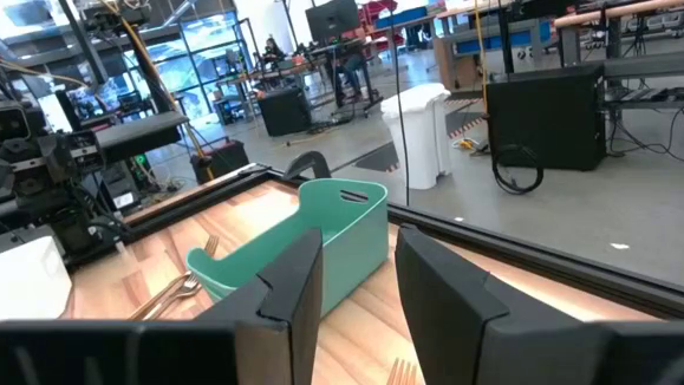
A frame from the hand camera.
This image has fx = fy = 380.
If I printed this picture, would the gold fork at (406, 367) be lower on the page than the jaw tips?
yes
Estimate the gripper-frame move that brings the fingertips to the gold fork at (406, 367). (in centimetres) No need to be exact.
5cm to the right, 19cm down, 13cm forward
